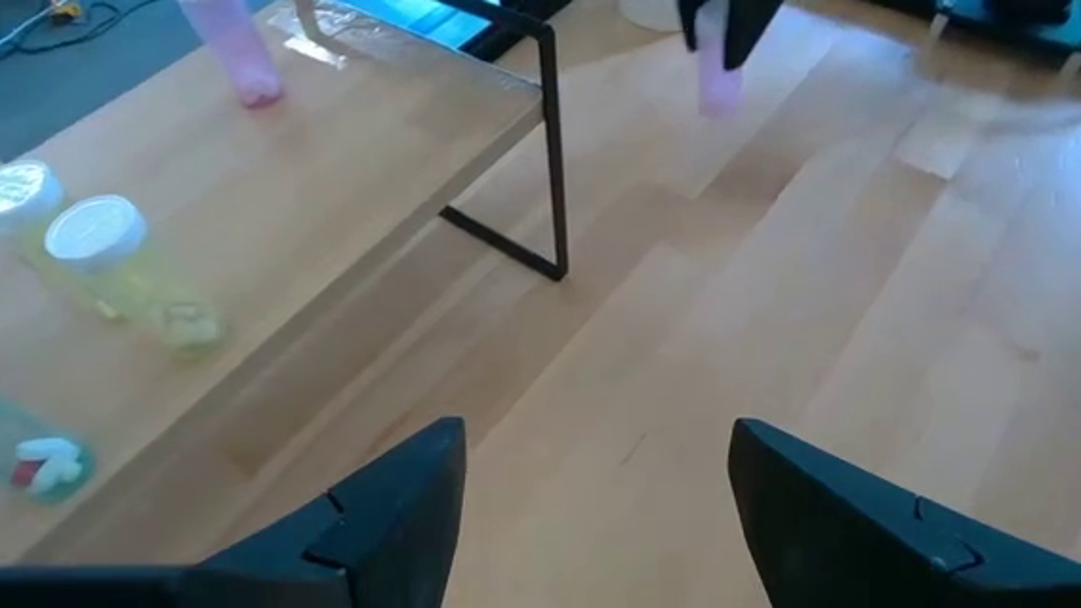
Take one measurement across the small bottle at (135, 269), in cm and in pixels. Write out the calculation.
Real span ≈ 6.5 cm
Edge pixels: (69, 210), (217, 342)
Span in pixels = √((217 − 69)² + (342 − 210)²) = 198 px
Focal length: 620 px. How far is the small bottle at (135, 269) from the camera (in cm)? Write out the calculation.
Distance from the camera = focal length × real span / span in pixels = 620 × 6.5 / 198 = 20.4 cm
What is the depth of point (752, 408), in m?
0.366
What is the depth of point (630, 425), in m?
0.366
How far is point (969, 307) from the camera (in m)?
0.392
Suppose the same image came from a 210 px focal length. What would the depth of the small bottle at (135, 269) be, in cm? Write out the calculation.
Distance from the camera = focal length × real span / span in pixels = 210 × 6.5 / 198 = 6.9 cm
